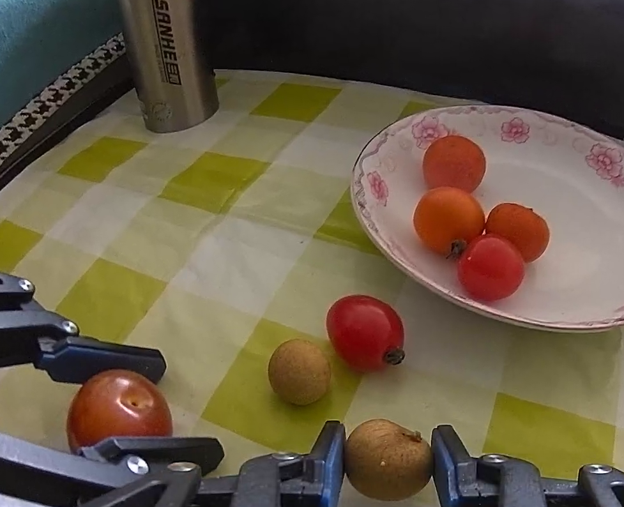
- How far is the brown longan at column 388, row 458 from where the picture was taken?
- Roughly 0.118 meters.
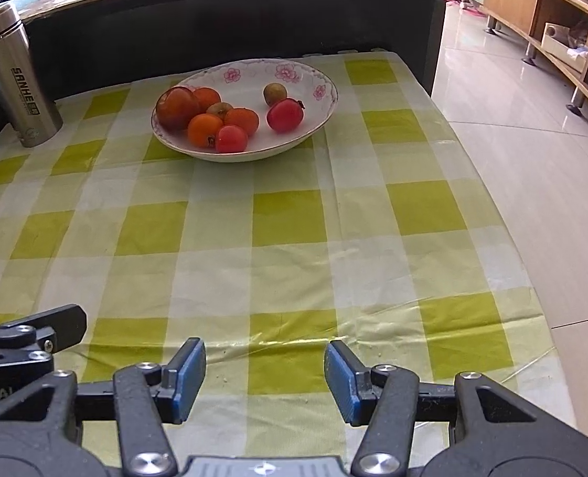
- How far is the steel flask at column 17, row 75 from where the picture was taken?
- Roughly 0.325 meters.
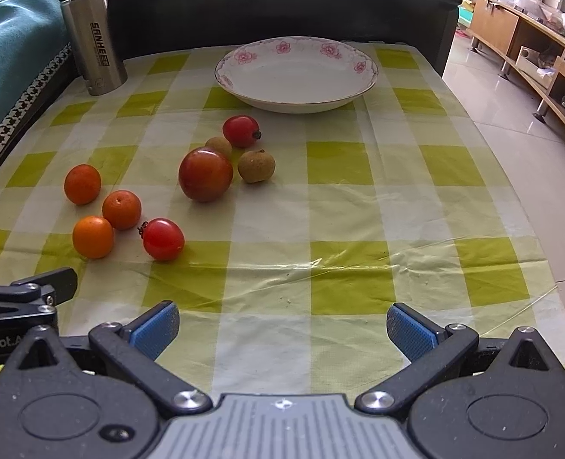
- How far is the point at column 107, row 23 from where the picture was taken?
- Roughly 0.302 meters.
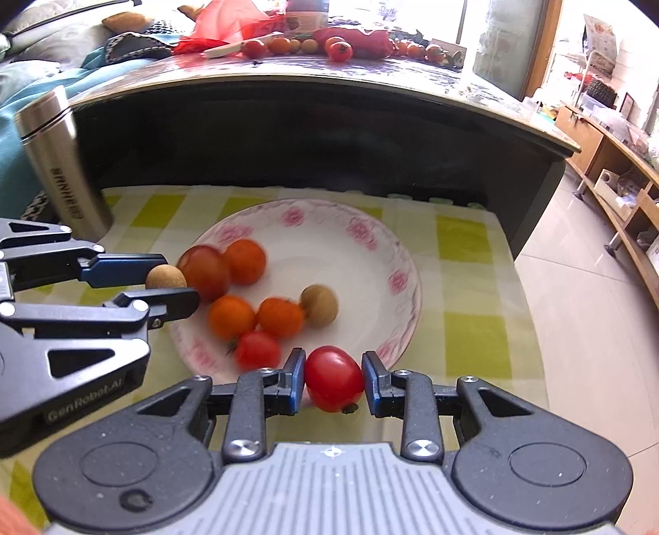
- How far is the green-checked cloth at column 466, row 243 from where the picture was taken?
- Roughly 0.270 meters.
